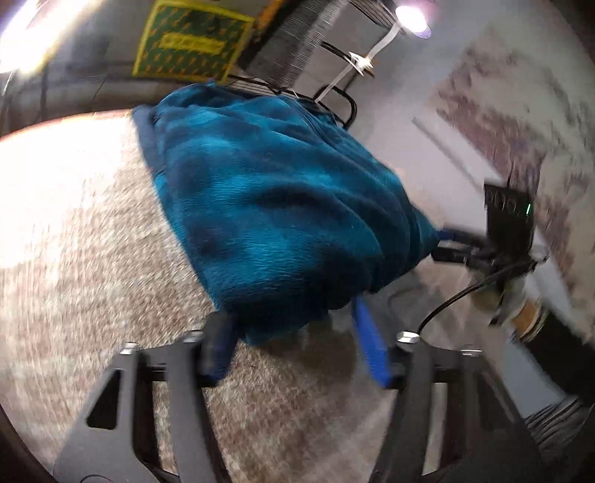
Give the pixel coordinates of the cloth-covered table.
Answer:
[74,238]

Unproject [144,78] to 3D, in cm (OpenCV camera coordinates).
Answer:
(-45.0, -45.9, 42.1)

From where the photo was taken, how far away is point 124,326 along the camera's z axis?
8.6cm

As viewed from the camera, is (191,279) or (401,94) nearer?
(191,279)

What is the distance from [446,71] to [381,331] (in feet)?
4.416

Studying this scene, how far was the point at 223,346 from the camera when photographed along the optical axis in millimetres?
70

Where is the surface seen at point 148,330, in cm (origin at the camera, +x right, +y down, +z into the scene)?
(-8.0, 5.0, 9.3)

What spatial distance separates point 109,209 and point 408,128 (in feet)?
4.226

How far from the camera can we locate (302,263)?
0.313 feet

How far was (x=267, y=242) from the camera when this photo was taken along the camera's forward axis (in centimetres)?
9.8

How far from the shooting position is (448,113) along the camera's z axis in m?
0.814

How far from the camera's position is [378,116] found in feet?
3.774

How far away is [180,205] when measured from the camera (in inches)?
4.06

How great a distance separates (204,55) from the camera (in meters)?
0.468

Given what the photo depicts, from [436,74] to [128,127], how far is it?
1.335 metres

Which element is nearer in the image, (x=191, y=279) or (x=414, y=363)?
(x=414, y=363)

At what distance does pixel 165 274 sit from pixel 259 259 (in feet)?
0.228

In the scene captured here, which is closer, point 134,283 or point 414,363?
point 414,363
